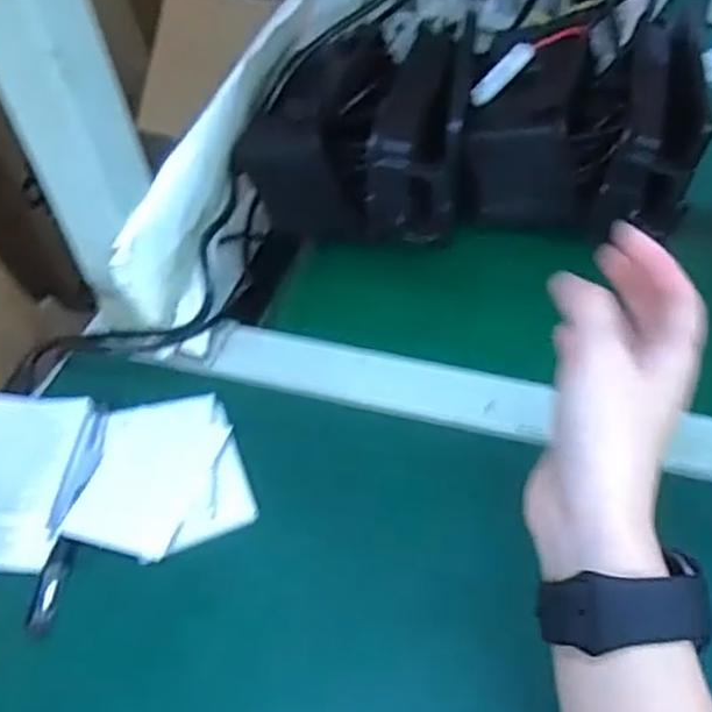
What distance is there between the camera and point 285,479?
52.0 centimetres

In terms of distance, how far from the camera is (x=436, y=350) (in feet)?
2.290

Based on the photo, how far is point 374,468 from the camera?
1.714 feet

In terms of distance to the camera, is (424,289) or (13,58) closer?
(13,58)

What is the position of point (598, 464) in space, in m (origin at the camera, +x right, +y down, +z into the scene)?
(0.090, 0.040, 0.308)

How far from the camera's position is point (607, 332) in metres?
0.329

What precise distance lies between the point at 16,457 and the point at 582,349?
35.9cm

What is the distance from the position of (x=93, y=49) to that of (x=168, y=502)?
251mm

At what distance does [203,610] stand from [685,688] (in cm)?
28.1

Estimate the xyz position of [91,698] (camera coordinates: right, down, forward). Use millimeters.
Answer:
(-135, 177, 465)

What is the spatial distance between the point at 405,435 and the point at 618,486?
0.240 m

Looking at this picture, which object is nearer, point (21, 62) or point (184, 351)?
point (21, 62)

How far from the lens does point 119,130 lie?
48.6cm

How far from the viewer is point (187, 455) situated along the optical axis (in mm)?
527

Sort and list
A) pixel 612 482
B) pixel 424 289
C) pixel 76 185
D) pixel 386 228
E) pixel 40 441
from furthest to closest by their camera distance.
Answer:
pixel 424 289, pixel 386 228, pixel 40 441, pixel 76 185, pixel 612 482

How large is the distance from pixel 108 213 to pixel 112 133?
45 millimetres

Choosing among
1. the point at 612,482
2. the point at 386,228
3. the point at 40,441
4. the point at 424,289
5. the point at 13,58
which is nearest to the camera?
the point at 612,482

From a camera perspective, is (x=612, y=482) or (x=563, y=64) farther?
(x=563, y=64)

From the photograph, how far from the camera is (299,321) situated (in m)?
0.677

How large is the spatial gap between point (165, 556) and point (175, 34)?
1044mm

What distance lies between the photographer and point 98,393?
22.29 inches

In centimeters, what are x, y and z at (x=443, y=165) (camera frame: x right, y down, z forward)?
(6.2, -13.3, 59.0)

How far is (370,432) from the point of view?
1.765ft
